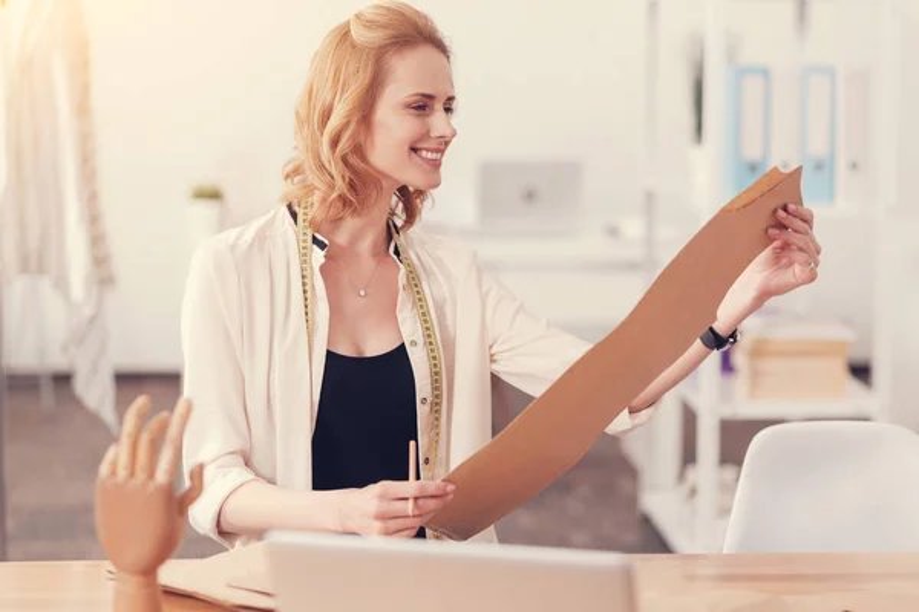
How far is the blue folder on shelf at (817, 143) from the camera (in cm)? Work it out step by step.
Edges: (817, 65), (816, 204)
True size ≈ 27.7 cm
Size in the image = √((817 − 816)² + (204 − 65)²) = 139 px
Focal length ≈ 2170 px
Distance from the camera = focal length × true size / size in the image = 2170 × 27.7 / 139 = 432.4 cm
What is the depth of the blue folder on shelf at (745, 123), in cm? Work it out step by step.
Edges: (747, 65), (747, 186)
True size ≈ 23.9 cm
Size in the image = 186 − 65 = 121 px
Distance from the camera = focal length × true size / size in the image = 2170 × 23.9 / 121 = 428.6 cm
